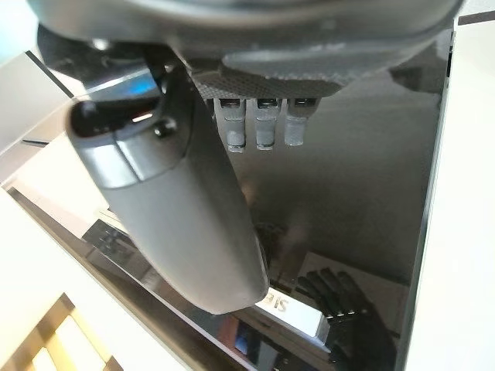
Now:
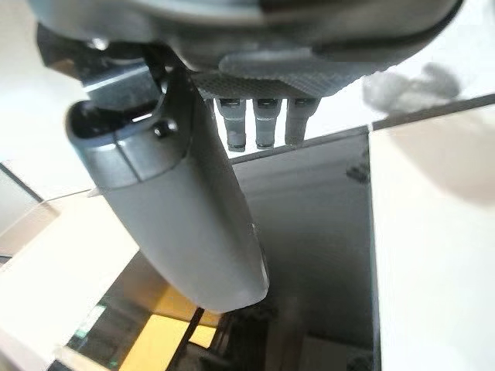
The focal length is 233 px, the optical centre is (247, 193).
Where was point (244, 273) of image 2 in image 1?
on the gripper
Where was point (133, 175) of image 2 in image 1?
on the gripper
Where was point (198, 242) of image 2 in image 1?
moved
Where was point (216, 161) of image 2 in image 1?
on the gripper
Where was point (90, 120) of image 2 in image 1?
on the gripper
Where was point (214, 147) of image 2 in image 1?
on the gripper
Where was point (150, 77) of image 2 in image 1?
on the gripper
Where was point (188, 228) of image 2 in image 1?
moved
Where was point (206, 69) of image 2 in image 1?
on the gripper
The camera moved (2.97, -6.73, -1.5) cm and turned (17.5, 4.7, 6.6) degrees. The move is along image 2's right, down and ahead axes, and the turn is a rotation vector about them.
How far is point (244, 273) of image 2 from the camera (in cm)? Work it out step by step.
Match in image 1: it moves with the camera, so can't triangulate
Estimated depth ≈ 9.0 cm
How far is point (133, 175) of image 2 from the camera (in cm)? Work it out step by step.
Match in image 1: it moves with the camera, so can't triangulate
Estimated depth ≈ 5.7 cm
